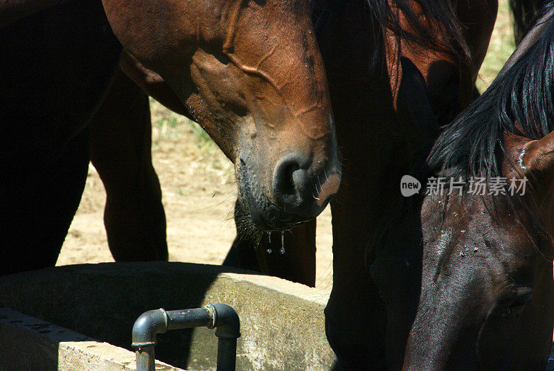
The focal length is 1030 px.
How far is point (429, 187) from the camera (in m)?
1.338
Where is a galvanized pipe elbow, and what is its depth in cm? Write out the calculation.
Pixel: (149, 327)
Endpoints: (133, 346), (165, 310)
Apparent size = √((165 − 133)² + (346 − 310)²) = 48 px
True size ≈ 6.0 cm
Distance from the camera = focal length × true size / apparent size = 1030 × 6.0 / 48 = 128.8 cm
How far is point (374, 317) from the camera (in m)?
1.485
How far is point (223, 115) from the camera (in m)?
1.302
